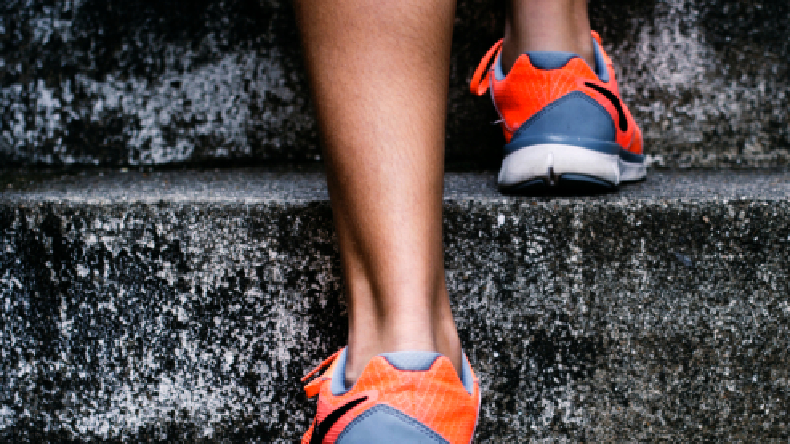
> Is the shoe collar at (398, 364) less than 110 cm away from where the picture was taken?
Yes.
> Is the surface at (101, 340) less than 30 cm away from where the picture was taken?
No.
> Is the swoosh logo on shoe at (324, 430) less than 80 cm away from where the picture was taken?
Yes.
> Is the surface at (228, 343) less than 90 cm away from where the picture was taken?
Yes.
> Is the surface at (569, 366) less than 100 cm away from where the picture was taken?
Yes.
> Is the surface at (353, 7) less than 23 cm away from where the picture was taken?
No.
